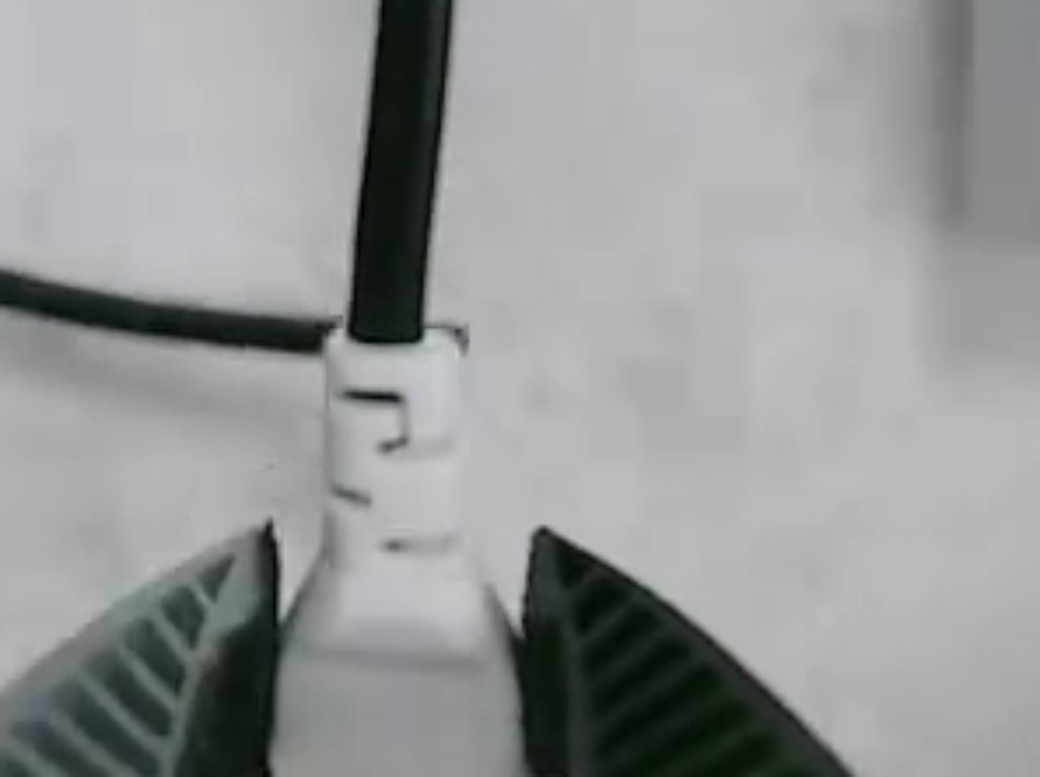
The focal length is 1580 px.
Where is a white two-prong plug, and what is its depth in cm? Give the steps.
Pixel: (393, 687)
Edge pixels: (284, 630), (514, 651)
Apparent span = sqrt((514 - 284)^2 + (651 - 630)^2) = 231 px
True span ≈ 1.8 cm
Depth = focal length * true span / apparent span = 1580 * 1.8 / 231 = 12.3 cm
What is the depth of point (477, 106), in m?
0.176
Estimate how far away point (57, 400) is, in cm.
18.6
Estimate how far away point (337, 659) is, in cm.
12.0
